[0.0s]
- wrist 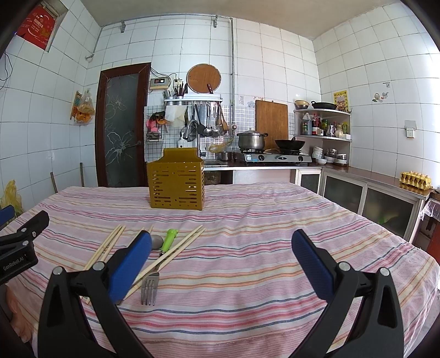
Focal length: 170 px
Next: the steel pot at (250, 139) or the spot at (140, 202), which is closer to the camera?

the spot at (140, 202)

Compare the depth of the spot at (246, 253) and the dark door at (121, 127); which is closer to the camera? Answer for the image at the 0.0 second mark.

the spot at (246, 253)

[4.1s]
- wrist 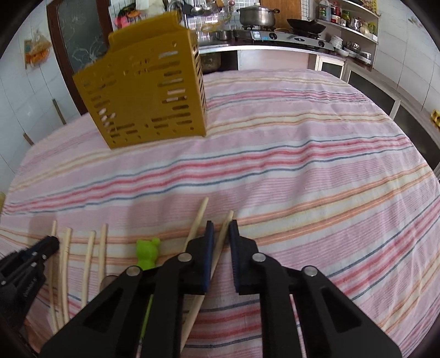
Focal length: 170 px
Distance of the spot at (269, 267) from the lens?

0.07 m

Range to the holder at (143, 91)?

0.15 m

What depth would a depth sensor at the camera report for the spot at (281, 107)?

0.23 m

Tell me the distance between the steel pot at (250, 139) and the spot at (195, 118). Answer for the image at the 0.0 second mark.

0.61 m

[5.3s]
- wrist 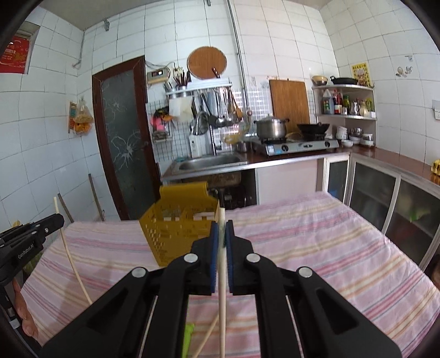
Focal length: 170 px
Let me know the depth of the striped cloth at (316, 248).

0.31 m

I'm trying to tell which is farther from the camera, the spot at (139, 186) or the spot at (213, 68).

the spot at (139, 186)

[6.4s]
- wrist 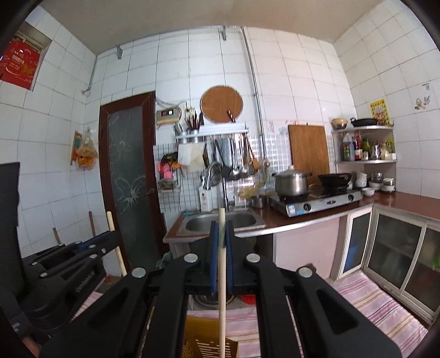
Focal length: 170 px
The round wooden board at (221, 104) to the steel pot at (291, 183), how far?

0.88 m

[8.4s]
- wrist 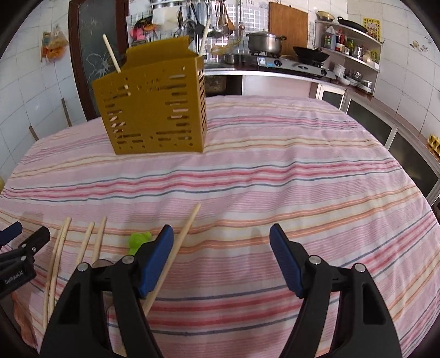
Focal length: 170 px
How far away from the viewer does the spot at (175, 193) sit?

0.17 m

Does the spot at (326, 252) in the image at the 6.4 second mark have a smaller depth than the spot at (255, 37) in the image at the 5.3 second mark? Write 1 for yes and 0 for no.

1

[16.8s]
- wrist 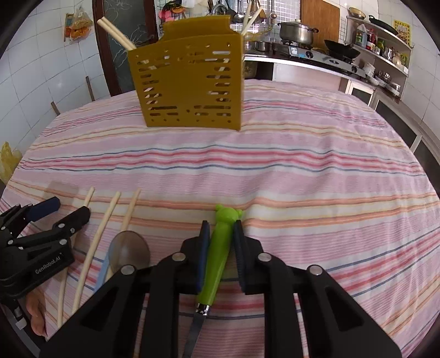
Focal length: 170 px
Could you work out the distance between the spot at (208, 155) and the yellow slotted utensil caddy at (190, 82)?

0.10 m

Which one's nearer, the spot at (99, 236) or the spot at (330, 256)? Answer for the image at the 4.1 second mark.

the spot at (330, 256)

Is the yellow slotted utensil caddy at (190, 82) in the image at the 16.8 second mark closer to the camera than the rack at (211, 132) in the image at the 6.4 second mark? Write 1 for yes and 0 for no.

1

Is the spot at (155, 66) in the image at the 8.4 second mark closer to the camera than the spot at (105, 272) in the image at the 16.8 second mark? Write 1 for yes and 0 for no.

0

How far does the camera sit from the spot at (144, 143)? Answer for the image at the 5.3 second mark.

1.51 m

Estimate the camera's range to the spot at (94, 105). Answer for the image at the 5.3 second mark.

1.30 m

